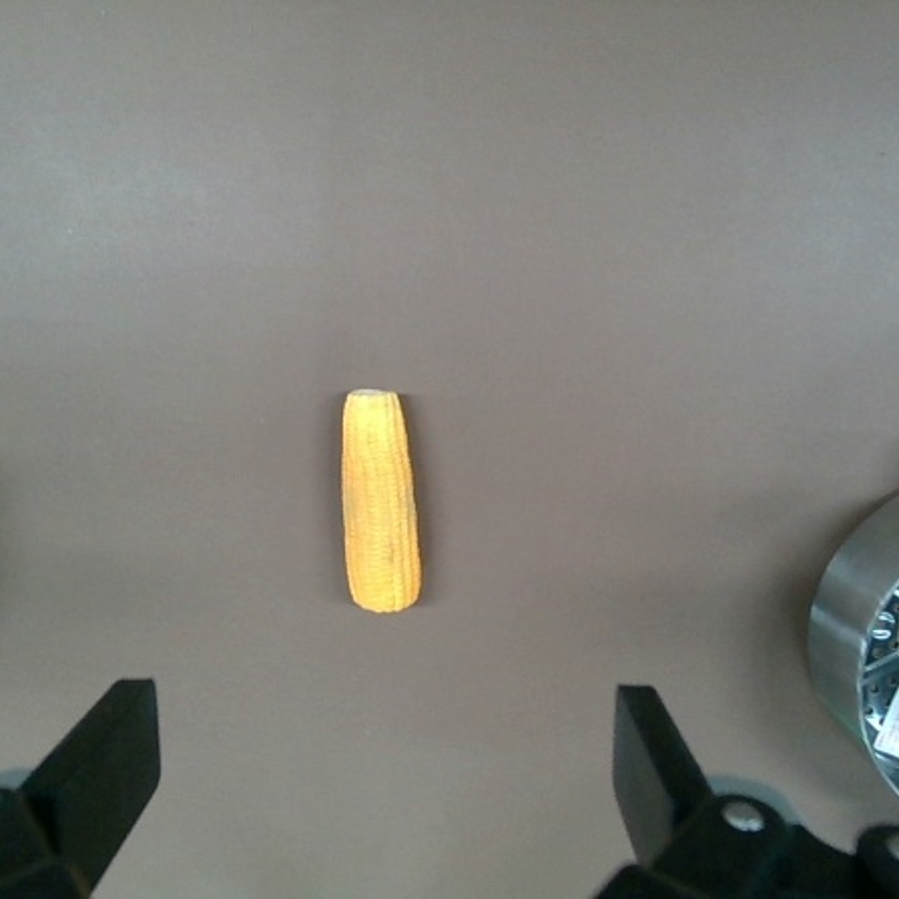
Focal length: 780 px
How long is the corn?
=> 153mm
Tell me the distance from the viewpoint to the corn.
=> 520mm
width of the corn?
=> 47mm
